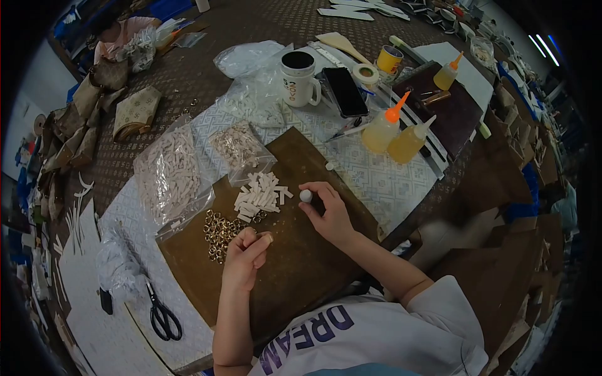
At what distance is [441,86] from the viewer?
0.47 m

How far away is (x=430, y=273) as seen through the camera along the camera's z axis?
4.059ft

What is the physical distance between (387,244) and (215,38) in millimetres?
1014

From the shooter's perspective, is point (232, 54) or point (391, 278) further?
point (232, 54)

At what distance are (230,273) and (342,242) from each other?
0.670 feet

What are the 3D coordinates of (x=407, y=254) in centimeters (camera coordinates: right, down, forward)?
(56.3, 30.6, 83.7)

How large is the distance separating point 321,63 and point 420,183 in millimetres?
484

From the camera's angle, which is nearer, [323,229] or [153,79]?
[323,229]

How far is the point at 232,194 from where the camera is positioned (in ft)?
1.34

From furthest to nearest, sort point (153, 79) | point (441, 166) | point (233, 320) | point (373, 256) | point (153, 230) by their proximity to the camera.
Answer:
point (153, 79), point (441, 166), point (153, 230), point (373, 256), point (233, 320)

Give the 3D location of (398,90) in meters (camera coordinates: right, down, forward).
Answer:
(0.314, -0.319, 0.474)

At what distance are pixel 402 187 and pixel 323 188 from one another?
22.4 cm

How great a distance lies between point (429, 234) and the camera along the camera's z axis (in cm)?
113.5

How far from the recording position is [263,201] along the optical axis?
401mm

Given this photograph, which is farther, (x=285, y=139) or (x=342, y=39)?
(x=342, y=39)

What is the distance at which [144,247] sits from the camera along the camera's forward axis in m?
0.38

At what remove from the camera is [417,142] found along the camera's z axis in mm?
364

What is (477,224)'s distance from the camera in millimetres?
1228

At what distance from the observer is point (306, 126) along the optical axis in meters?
0.46

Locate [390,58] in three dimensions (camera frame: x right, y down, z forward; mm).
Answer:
(286, -411, 426)

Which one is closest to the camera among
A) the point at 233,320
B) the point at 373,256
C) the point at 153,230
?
the point at 233,320

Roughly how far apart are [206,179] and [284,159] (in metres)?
0.19

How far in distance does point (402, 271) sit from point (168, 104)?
2.703ft
